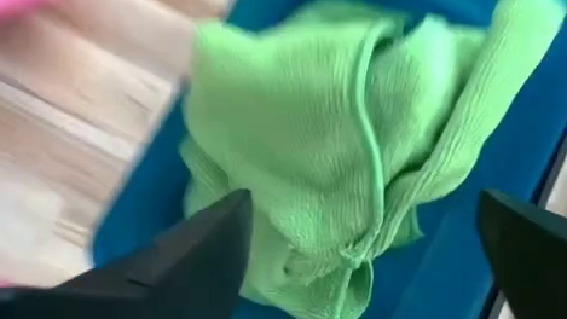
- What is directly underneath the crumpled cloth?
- A blue surface
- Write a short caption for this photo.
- Crumpled green cloth between dark gripper fingers
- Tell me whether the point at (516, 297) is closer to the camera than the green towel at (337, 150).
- yes
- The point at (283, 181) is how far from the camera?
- roughly 0.171 m
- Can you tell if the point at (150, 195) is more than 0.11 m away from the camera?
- yes
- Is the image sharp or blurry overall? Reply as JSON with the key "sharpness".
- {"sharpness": "blurry"}
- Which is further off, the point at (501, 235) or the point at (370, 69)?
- the point at (370, 69)
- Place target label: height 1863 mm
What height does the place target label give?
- The label gives a height of 1863 mm.
